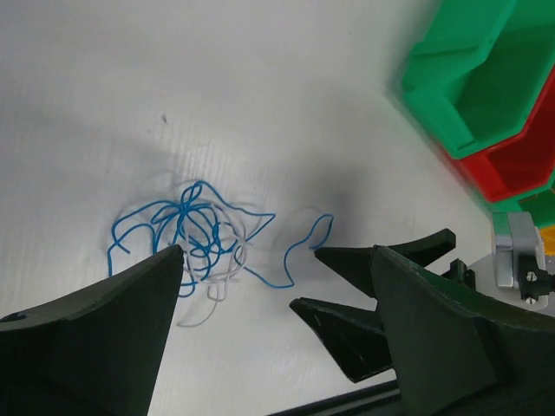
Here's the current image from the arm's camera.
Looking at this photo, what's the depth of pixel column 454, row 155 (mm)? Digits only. 381
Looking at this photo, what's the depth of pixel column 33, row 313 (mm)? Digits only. 76
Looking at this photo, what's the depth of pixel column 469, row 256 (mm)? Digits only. 525
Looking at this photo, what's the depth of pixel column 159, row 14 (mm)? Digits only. 210
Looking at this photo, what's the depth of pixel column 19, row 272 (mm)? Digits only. 205
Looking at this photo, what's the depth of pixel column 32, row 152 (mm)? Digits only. 193
